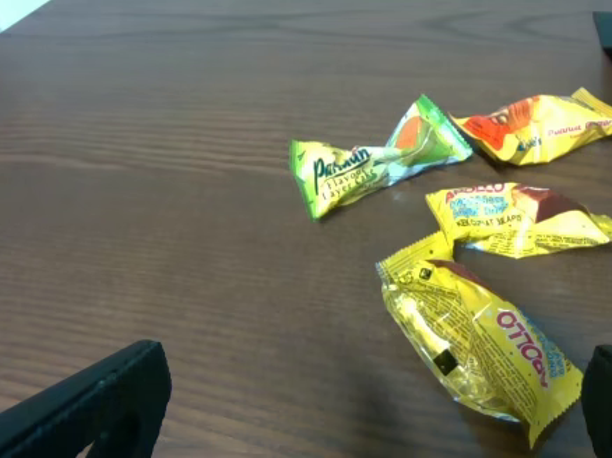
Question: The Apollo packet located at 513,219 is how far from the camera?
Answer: 0.265 m

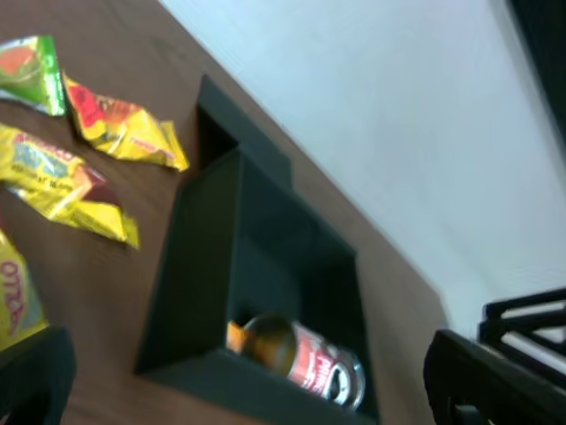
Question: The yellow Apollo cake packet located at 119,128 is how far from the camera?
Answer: 0.305 m

